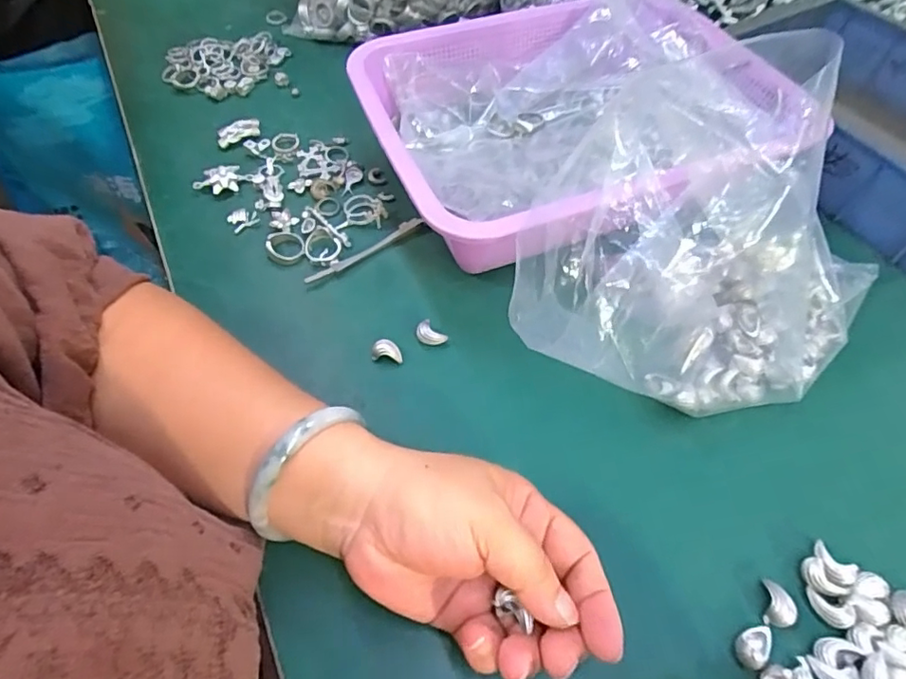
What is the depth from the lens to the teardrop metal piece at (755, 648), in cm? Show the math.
Opposite edges: (756, 625), (756, 671)
Actual size across the line of sight ≈ 2.1 cm
Size in pixels = 671 - 625 = 46 px
Focal length ≈ 560 px
Distance from the camera = focal length · actual size / size in pixels = 560 · 2.1 / 46 = 25.6 cm
